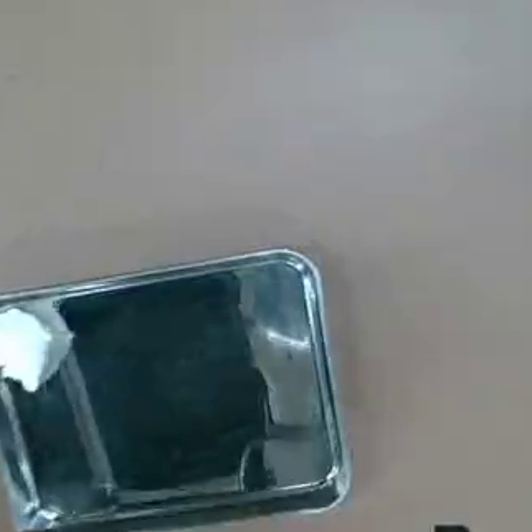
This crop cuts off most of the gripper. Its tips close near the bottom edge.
> Does the tray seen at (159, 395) sit on the left-hand side of the gripper in this picture? Return JSON.
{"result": true}
> Does the small white crumpled scrap sit on the left-hand side of the gripper in this picture? Return JSON.
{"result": true}
> How far does the hand need to go straight ahead to be even with the tray? (Unit: mm) Return JSON.
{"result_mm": 322}
> What is the depth gap between the gripper fingertips and the small white crumpled scrap, along the approach direction only? (Unit: mm) Return JSON.
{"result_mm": 320}
